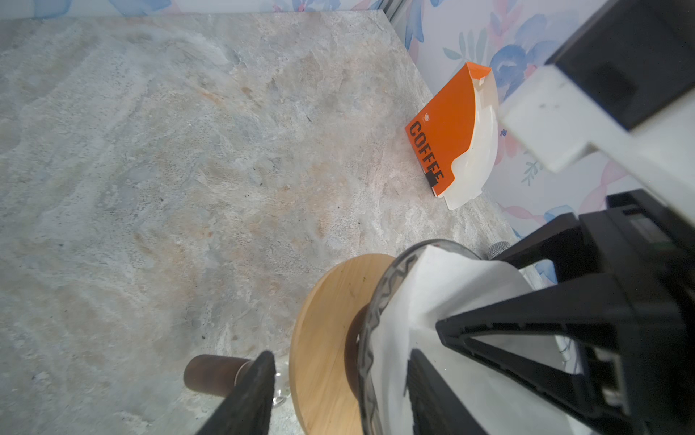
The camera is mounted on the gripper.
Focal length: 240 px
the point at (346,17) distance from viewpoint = 435mm
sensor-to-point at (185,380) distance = 173mm
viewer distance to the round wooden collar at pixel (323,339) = 139mm
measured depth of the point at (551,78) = 77mm
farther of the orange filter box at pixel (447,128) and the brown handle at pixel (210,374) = the orange filter box
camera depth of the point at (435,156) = 388mm
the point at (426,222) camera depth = 388mm
